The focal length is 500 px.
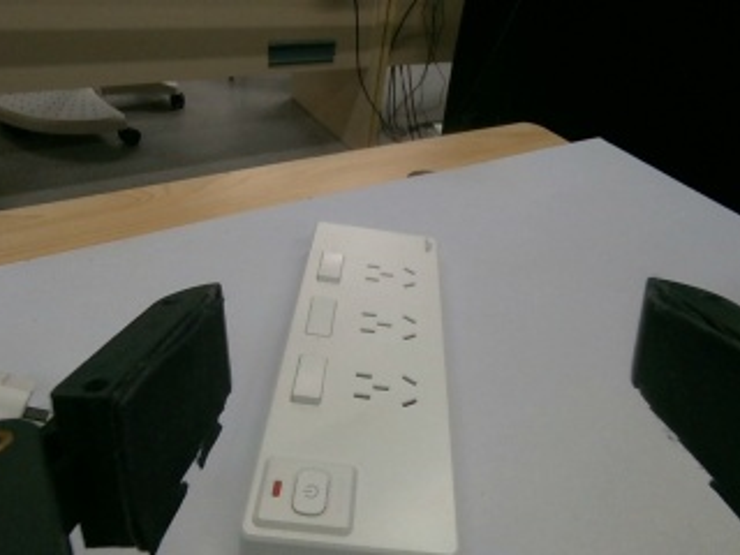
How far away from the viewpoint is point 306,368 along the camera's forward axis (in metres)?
0.248

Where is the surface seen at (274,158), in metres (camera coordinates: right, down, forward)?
(-0.339, -0.422, 1.775)

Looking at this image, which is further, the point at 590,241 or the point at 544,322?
the point at 590,241

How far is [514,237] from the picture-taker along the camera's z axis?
1.371ft

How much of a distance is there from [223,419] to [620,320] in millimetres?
276

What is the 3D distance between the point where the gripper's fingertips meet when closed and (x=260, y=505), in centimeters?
12.8

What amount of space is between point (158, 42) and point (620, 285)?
129.6 centimetres

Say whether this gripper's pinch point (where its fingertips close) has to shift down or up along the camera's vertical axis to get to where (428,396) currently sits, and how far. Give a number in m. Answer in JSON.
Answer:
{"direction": "down", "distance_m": 0.053}

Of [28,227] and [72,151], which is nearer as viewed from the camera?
[28,227]

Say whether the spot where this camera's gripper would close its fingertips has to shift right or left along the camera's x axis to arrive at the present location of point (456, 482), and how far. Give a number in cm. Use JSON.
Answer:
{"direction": "right", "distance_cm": 3.0}

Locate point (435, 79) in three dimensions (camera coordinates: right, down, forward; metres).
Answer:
(0.251, -0.753, 1.895)

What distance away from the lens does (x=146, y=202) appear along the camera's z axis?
0.417m

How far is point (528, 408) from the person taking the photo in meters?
0.282

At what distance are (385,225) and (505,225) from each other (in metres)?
0.107

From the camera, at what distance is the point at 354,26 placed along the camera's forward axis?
1538 millimetres

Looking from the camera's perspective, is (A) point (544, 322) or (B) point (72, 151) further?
(B) point (72, 151)

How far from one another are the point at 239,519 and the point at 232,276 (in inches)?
6.37

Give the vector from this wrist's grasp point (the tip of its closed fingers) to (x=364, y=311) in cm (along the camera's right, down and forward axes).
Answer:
(-1.6, 1.3, 17.6)

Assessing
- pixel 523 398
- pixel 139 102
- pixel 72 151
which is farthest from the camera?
pixel 139 102

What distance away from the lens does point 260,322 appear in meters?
0.304

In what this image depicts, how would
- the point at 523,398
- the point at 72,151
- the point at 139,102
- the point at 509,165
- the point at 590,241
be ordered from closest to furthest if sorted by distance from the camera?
the point at 523,398 < the point at 590,241 < the point at 509,165 < the point at 72,151 < the point at 139,102

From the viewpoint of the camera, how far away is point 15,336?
272mm

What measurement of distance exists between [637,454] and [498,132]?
1.541ft

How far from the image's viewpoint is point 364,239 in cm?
34.2

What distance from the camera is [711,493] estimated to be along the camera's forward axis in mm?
254

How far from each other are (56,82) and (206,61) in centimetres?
36.9

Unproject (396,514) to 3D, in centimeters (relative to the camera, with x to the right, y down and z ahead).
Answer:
(1.1, 9.6, 20.1)
